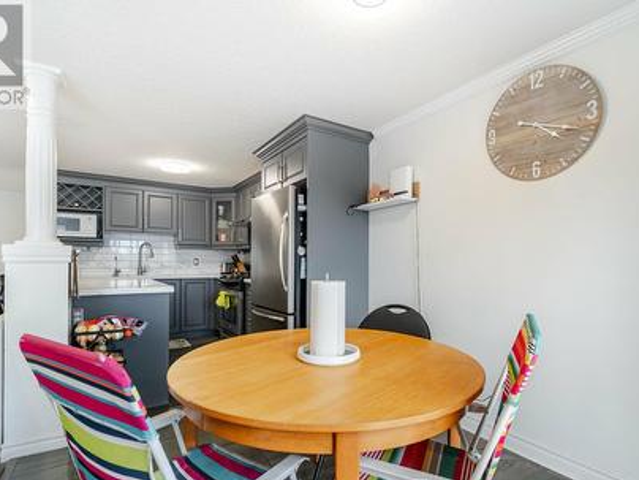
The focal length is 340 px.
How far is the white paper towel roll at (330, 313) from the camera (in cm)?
128.9
